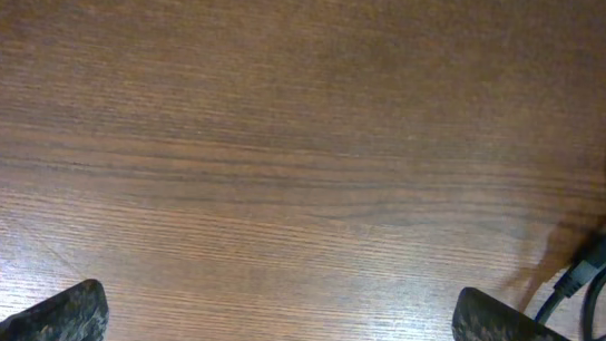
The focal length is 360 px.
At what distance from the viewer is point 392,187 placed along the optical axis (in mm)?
200

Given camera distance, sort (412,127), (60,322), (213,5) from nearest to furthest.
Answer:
(60,322), (213,5), (412,127)

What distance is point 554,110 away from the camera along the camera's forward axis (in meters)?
0.204

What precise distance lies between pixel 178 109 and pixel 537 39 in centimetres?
19.1

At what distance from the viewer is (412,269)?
0.210 m

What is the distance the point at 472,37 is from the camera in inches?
7.51

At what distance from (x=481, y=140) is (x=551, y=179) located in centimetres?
5.1

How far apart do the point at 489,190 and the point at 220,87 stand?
0.158 metres

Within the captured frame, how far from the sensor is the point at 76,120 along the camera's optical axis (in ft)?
0.568

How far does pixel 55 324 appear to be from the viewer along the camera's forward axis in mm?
70

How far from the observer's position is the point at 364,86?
18.8 centimetres

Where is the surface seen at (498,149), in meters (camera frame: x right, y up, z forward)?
(0.108, 0.011, 0.203)

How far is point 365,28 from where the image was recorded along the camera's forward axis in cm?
18.3

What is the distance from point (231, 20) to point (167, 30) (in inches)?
1.22

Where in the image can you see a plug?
(598, 266)

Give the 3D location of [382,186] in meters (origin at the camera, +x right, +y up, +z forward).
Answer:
(0.043, -0.009, 0.199)

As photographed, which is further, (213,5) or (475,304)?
(213,5)

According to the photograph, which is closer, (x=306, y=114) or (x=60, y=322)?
(x=60, y=322)
